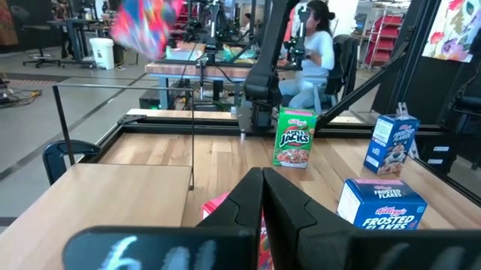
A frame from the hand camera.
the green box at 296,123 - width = 8 cm
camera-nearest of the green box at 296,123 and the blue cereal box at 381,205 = the blue cereal box
